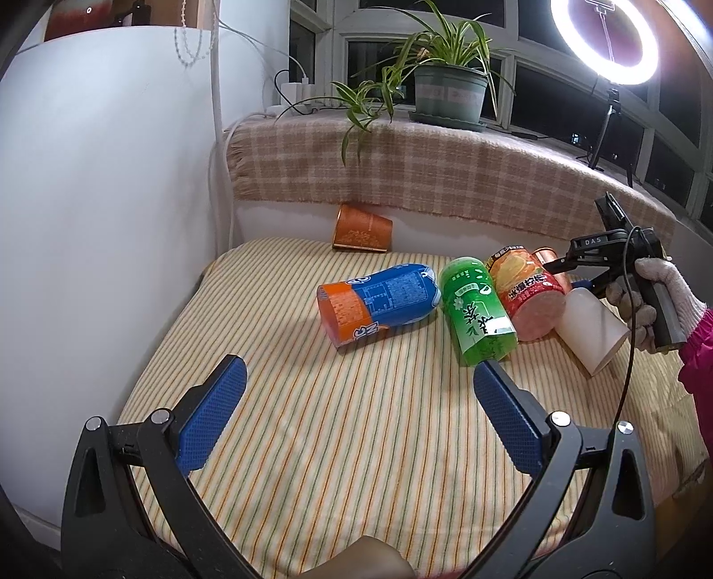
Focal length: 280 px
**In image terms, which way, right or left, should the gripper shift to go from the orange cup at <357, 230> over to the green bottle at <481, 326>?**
right

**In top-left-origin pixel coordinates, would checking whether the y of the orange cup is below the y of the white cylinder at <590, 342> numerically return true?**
yes

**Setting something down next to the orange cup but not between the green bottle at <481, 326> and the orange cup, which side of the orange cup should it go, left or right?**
left

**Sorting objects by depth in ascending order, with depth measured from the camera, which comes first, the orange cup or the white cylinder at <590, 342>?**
the white cylinder

